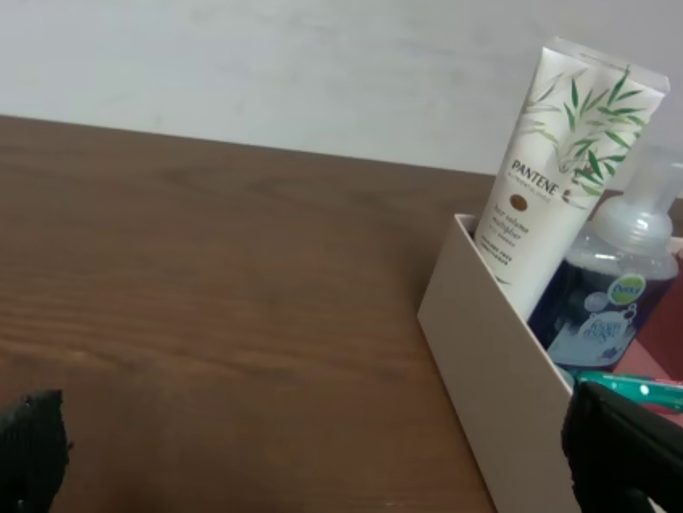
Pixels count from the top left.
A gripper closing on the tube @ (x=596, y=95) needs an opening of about six centimetres.
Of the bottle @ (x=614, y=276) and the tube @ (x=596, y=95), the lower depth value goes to the tube.
